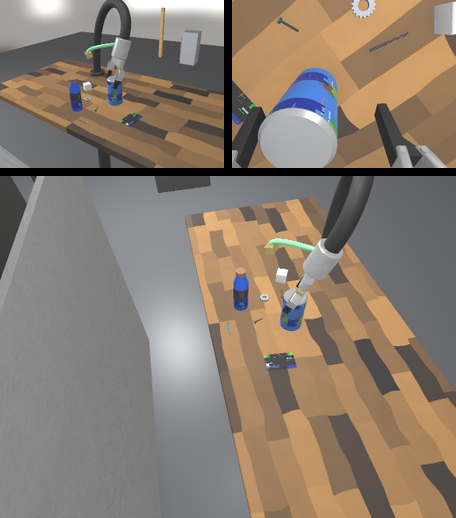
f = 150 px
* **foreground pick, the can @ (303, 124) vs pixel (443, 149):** can @ (303, 124)
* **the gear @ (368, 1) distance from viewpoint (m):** 0.183
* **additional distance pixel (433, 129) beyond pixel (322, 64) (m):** 0.053
